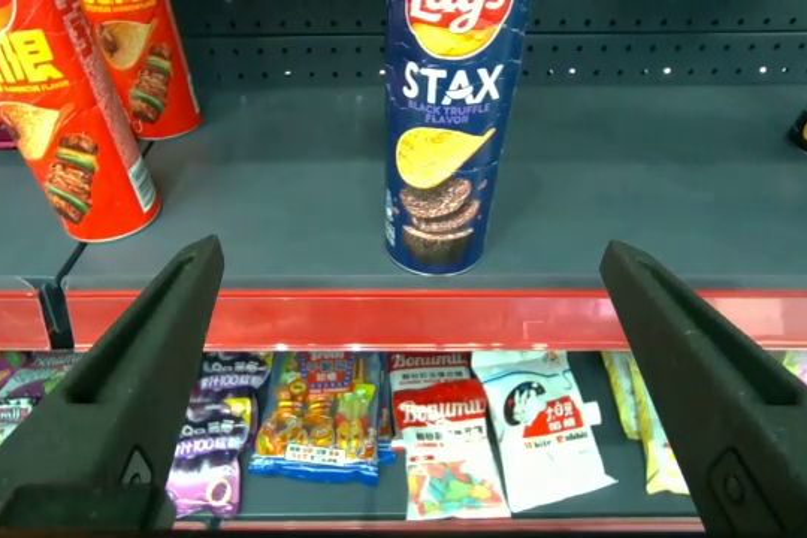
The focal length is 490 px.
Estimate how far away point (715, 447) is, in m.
0.082
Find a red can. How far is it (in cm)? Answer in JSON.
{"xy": [23, 39], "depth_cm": 24.9}
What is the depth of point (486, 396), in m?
0.657
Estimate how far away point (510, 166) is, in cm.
39.6
